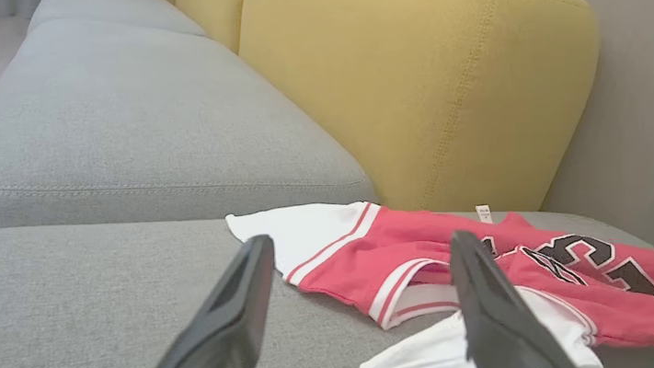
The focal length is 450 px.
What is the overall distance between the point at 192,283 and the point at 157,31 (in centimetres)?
121.1

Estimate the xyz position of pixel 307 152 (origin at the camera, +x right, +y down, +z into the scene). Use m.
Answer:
(-0.029, -0.048, 0.703)

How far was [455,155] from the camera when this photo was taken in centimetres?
67.3

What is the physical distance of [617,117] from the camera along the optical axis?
2.372 ft

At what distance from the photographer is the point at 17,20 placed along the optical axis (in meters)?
2.937

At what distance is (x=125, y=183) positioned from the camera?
0.548 metres

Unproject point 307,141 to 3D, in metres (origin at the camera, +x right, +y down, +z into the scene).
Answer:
(-0.030, -0.069, 0.745)

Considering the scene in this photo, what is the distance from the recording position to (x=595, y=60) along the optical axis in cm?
70.8

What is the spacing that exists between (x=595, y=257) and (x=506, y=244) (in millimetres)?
74

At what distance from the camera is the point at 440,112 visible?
658 mm

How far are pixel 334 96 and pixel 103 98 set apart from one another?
416mm

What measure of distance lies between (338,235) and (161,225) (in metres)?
0.164

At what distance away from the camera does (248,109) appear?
79.7cm

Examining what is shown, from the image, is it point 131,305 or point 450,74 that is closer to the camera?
point 131,305

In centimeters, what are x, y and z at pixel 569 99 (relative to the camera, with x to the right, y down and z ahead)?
(39.5, -13.8, 70.9)

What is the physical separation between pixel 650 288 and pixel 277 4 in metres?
1.122

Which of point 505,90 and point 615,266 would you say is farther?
point 505,90

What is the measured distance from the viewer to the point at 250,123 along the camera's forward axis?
734 mm

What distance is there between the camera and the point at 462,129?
657mm

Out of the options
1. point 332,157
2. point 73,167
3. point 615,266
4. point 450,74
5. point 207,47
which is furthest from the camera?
point 207,47

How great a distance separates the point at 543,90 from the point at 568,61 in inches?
2.42

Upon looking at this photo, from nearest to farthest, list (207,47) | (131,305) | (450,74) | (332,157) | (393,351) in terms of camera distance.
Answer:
(393,351)
(131,305)
(450,74)
(332,157)
(207,47)

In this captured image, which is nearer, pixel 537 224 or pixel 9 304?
pixel 9 304
